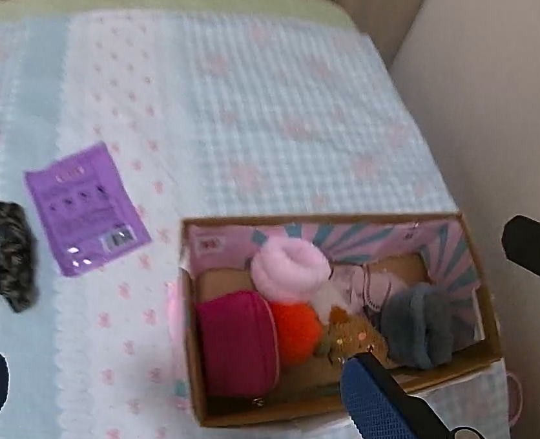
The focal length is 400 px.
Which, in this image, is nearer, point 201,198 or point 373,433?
point 373,433

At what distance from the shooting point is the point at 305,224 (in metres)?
0.376

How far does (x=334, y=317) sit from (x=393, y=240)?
0.113 m

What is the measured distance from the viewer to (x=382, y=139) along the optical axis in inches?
23.18

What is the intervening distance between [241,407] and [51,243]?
0.263 m

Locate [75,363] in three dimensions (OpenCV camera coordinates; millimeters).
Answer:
(-186, 142, 338)

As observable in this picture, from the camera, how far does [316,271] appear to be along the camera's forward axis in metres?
0.378

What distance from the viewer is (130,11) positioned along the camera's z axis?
598mm

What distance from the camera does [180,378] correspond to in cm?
36.0

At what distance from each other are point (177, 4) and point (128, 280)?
0.527 meters

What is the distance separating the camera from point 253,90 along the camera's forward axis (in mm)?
570

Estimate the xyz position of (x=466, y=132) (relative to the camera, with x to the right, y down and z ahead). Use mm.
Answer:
(388, -168, 692)

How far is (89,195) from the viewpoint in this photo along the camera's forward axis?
424 mm

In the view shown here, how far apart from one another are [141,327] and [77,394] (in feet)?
0.313

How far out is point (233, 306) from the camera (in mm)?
348

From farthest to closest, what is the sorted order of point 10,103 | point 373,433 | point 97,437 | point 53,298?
point 10,103 > point 53,298 > point 97,437 > point 373,433

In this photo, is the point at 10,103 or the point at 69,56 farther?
the point at 69,56

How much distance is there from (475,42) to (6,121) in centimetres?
79.4

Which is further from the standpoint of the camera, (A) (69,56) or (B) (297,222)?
(A) (69,56)

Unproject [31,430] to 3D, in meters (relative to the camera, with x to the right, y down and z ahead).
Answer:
(-0.219, 0.205, 0.292)

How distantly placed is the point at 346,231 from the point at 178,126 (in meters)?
0.258

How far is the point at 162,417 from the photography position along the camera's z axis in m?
0.337

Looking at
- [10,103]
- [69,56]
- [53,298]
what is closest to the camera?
[53,298]
